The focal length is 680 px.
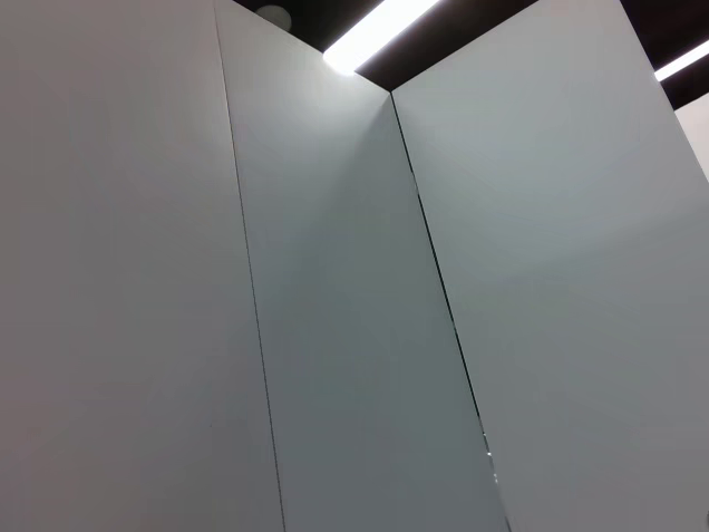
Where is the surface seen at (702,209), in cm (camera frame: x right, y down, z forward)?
(45.0, -7.4, 89.1)

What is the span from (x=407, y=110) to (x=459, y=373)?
500mm

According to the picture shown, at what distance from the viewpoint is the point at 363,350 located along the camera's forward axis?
33.96 inches

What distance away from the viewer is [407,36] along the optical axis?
12.409ft

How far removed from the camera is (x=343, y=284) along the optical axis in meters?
0.894

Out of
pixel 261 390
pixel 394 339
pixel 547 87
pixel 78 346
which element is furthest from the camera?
pixel 547 87

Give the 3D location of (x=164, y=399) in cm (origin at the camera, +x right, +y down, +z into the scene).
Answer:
(-17.0, 12.0, 60.9)

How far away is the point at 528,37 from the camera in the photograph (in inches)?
44.11

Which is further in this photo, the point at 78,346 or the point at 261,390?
the point at 261,390

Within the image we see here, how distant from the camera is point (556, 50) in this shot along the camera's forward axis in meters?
1.083

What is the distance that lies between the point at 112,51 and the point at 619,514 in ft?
2.646

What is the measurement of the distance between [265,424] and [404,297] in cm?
36.5

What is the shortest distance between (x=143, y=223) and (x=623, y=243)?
2.071ft

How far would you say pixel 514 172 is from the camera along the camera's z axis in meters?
1.068

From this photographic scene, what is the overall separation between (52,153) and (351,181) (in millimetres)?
479

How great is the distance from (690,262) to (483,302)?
0.941 ft

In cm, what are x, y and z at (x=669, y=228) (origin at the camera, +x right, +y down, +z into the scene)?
(41.4, -5.0, 90.7)

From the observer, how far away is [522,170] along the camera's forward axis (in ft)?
3.482

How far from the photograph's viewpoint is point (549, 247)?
99.8 cm

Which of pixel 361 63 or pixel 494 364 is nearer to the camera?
pixel 494 364

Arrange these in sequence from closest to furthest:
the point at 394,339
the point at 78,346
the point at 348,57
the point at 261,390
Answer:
the point at 78,346, the point at 261,390, the point at 394,339, the point at 348,57

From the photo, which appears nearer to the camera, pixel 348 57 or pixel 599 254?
pixel 599 254

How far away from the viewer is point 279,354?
74.6 cm
